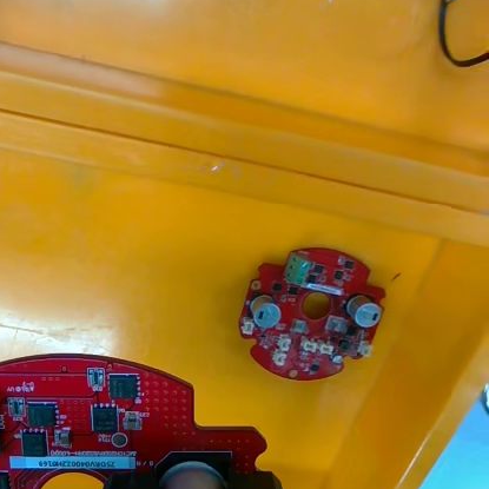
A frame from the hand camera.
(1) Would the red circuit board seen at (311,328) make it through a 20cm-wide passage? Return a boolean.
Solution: True
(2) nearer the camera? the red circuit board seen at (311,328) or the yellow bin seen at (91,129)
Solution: That would be the yellow bin.
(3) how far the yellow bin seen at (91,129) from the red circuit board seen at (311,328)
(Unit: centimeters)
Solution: Best guess: 18.8cm.
